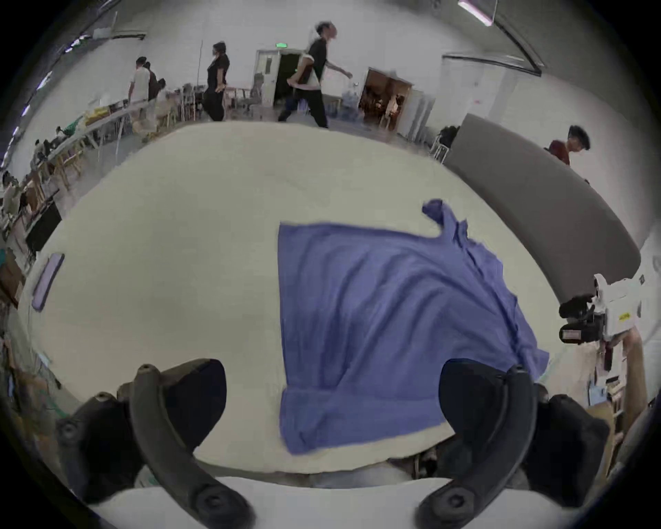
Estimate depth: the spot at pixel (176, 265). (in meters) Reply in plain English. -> From the viewpoint of this photo, the spot at pixel (176, 265) is 0.280 meters away.
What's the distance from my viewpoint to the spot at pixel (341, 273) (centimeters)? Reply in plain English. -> The distance from the camera to the spot at pixel (341, 273) is 35.4 centimeters.
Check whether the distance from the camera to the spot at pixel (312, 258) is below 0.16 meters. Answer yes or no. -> no
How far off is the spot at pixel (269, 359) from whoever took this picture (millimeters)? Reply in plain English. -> The spot at pixel (269, 359) is at a depth of 232 millimeters.
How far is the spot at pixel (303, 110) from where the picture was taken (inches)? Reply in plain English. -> Along the camera's viewing axis, the spot at pixel (303, 110) is 192.3 inches out.
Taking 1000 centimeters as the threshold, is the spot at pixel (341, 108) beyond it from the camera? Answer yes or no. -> no
